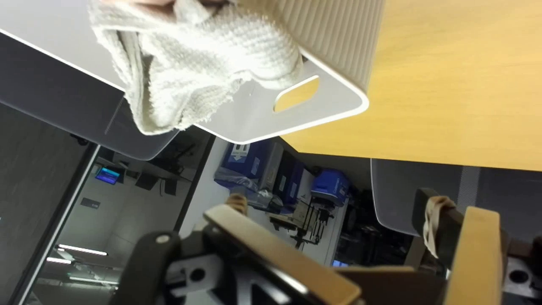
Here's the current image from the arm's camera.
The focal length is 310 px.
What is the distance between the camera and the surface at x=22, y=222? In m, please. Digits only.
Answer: 2.54
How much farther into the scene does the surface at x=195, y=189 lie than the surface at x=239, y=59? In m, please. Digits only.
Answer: 3.73
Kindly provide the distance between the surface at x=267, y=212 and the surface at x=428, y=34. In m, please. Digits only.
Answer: 4.55
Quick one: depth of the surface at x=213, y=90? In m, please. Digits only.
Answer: 0.29
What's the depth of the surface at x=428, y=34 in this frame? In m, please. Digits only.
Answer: 0.37
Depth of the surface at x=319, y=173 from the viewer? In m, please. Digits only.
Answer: 4.66
